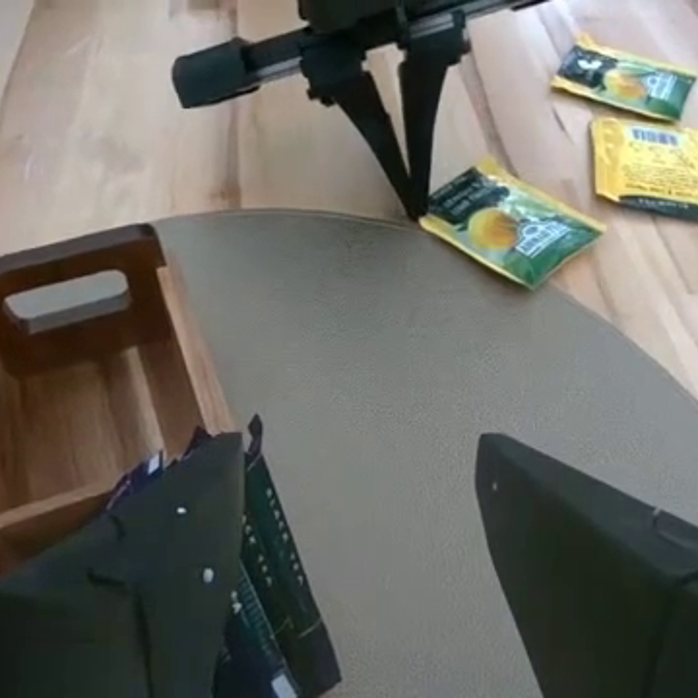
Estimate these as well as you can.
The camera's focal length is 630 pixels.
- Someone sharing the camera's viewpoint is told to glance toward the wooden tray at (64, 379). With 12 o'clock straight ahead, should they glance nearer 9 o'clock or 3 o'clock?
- 9 o'clock.
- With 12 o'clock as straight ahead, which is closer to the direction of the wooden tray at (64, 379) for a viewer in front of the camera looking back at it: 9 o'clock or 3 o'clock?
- 3 o'clock.
